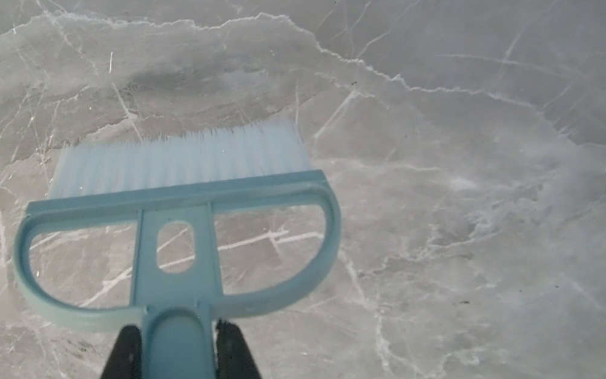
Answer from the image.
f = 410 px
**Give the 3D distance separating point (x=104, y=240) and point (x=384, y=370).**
About 5.6 in.

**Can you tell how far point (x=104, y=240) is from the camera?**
About 8.1 in.

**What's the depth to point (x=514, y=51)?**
About 8.5 in.

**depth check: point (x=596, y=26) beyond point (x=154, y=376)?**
Yep.

